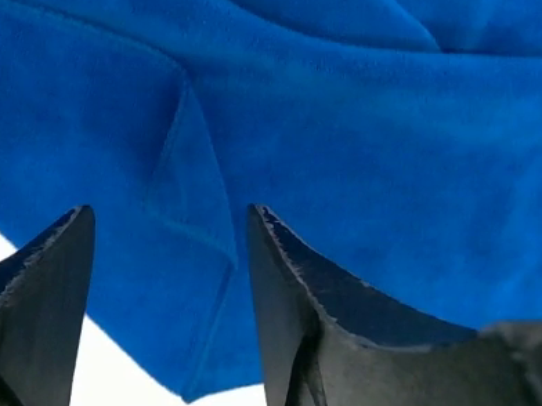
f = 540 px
**Left/right offset of the blue cloth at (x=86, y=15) with respect to the end effector? Answer in metres. Roughly is fine.**
Left 0.03 metres

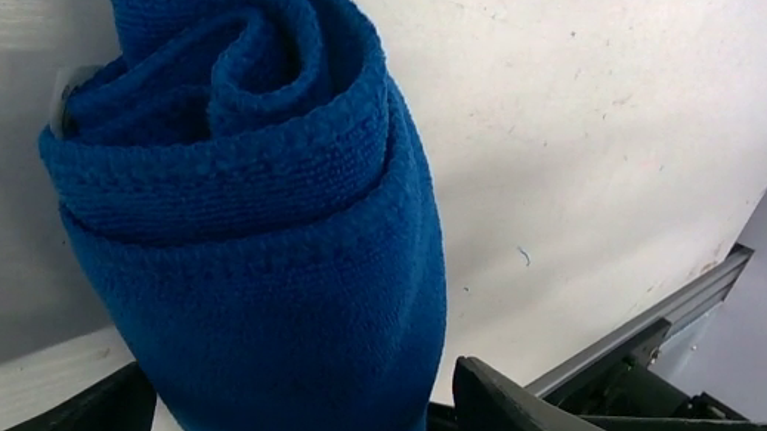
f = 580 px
**Left/right offset of the small white tag with respect to the end effector? Answer in metres. Roughly is fine.**
Left 0.05 metres

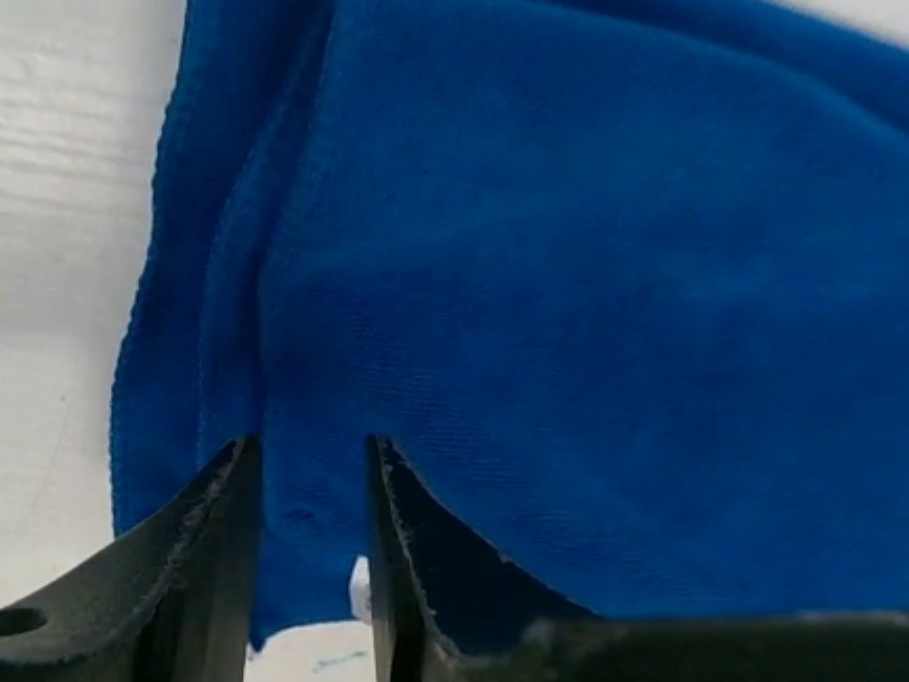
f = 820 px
**Left/right offset of the blue cloth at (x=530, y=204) with respect to the end effector? Answer in metres. Roughly is fine.**
Right 0.04 metres

